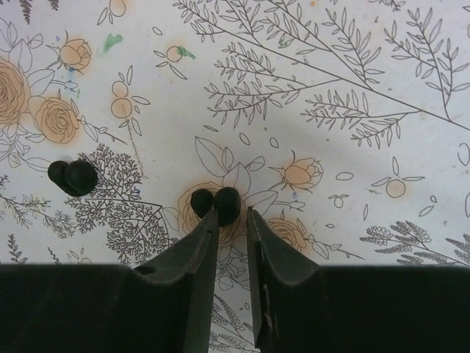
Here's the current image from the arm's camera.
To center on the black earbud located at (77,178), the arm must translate left.
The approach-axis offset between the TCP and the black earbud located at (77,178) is 2.2 cm.
